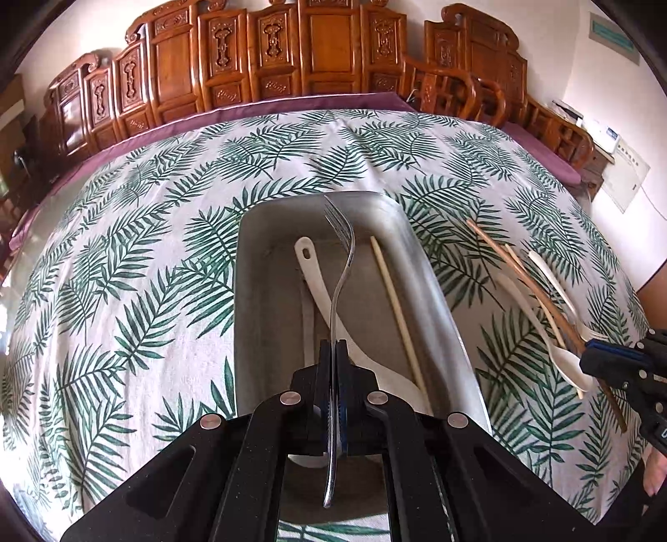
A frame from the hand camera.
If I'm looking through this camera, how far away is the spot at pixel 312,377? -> I'd estimate 3.6 in.
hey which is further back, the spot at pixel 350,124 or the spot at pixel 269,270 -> The spot at pixel 350,124 is further away.
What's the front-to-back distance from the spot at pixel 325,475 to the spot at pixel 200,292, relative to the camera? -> Roughly 2.9 in.
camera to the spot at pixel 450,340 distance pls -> Maybe 5.4 in.
